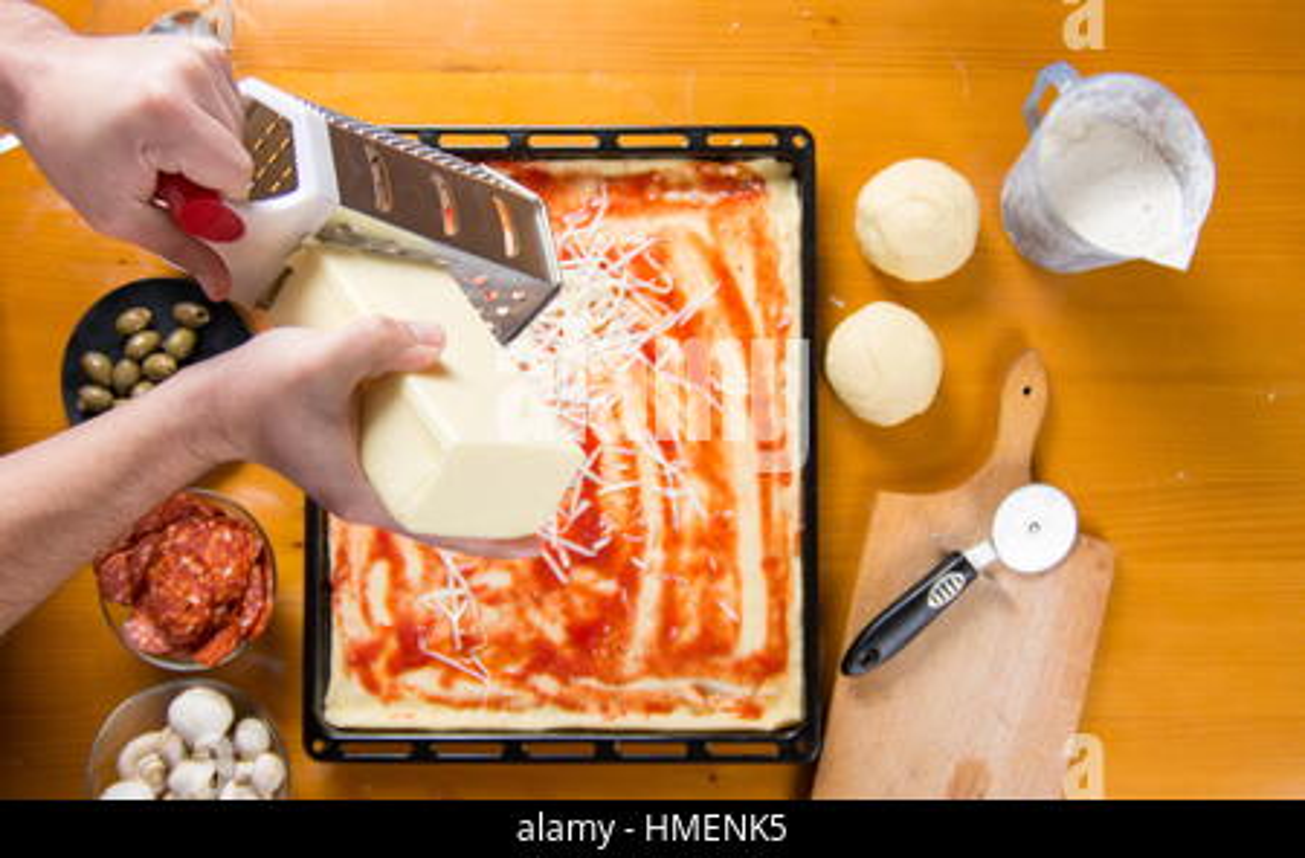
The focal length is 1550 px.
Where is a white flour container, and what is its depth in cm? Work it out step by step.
Position in the image: (1109, 175)
Opposite edges: (1001, 210), (1207, 143)
Apparent span = √((1207 − 1001)² + (210 − 143)²) = 217 px
Physical span ≈ 14.7 cm
Depth = focal length × physical span / apparent span = 1550 × 14.7 / 217 = 105.0 cm
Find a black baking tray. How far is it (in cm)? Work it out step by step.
Position in the image: (595, 740)
Opposite edges: (514, 757), (706, 126)
Apparent span = √((706 − 514)² + (757 − 126)²) = 660 px
Physical span ≈ 47.1 cm
Depth = focal length × physical span / apparent span = 1550 × 47.1 / 660 = 110.6 cm
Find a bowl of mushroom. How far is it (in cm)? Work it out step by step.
Position in the image: (189, 746)
Opposite edges: (91, 749), (282, 746)
Apparent span = √((282 − 91)² + (749 − 746)²) = 191 px
Physical span ≈ 13.3 cm
Depth = focal length × physical span / apparent span = 1550 × 13.3 / 191 = 107.9 cm
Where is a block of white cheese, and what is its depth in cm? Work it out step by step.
Position in the image: (442, 410)
Opposite edges: (317, 244), (535, 531)
Apparent span = √((535 − 317)² + (531 − 244)²) = 360 px
Physical span ≈ 19.8 cm
Depth = focal length × physical span / apparent span = 1550 × 19.8 / 360 = 85.2 cm
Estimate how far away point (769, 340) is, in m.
1.10
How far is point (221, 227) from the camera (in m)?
0.82
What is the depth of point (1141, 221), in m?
1.06
